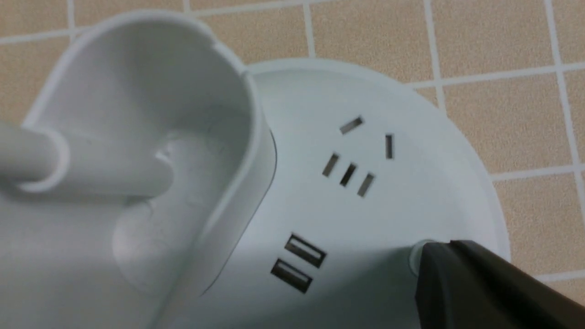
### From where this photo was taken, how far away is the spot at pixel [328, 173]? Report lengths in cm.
12.1 cm

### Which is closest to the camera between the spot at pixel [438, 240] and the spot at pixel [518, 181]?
The spot at pixel [438, 240]

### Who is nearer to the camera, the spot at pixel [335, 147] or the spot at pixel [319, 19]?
The spot at pixel [335, 147]

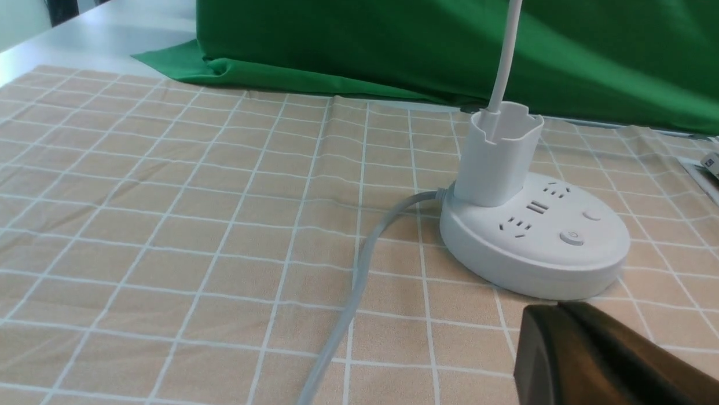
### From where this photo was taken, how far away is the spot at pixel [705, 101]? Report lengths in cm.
61.2 cm

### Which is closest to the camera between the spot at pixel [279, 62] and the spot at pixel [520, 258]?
The spot at pixel [520, 258]

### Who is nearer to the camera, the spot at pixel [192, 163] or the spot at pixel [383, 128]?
The spot at pixel [192, 163]

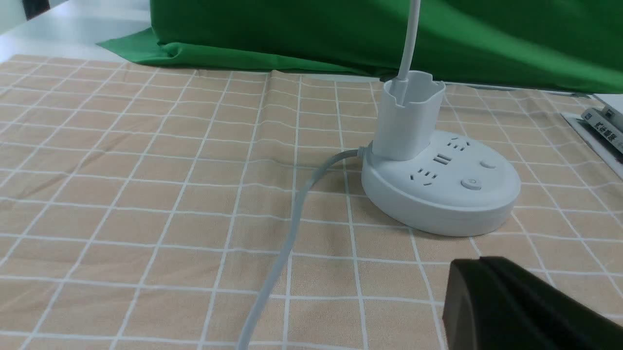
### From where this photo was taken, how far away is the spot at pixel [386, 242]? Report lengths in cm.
34.3 cm

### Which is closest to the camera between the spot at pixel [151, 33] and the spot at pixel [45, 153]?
The spot at pixel [45, 153]

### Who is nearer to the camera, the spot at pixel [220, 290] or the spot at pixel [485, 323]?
The spot at pixel [485, 323]

